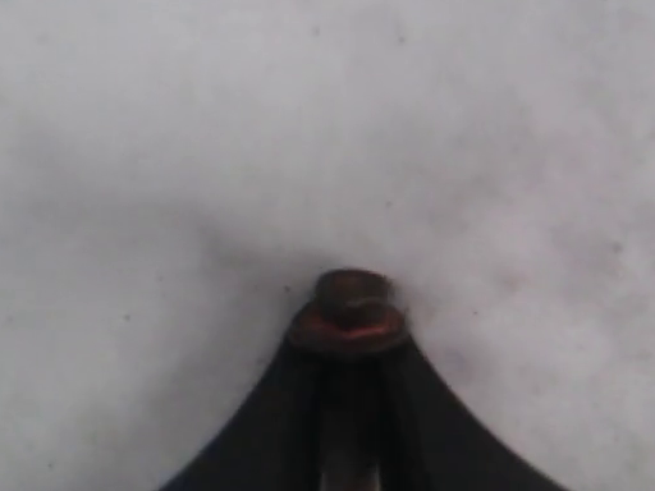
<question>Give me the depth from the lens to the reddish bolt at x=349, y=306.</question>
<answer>Around 108 mm</answer>
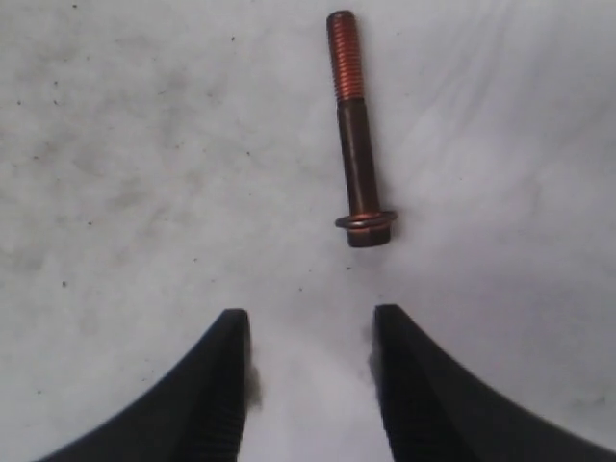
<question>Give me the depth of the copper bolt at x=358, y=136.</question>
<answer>Around 154 mm</answer>
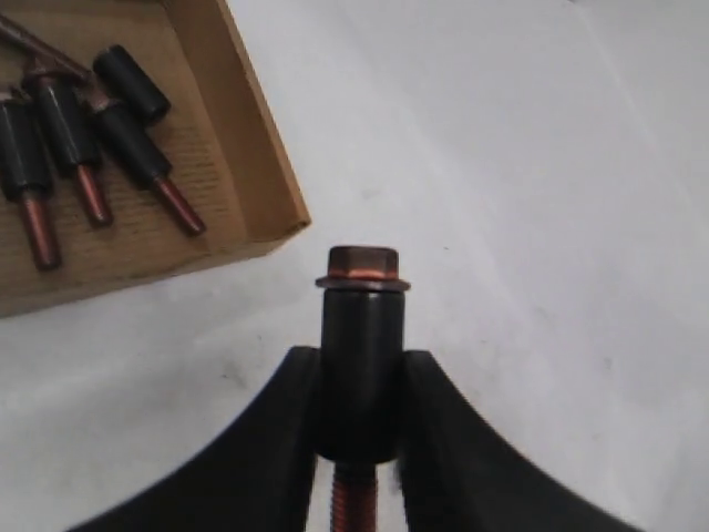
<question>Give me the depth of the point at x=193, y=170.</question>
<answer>Around 270 mm</answer>
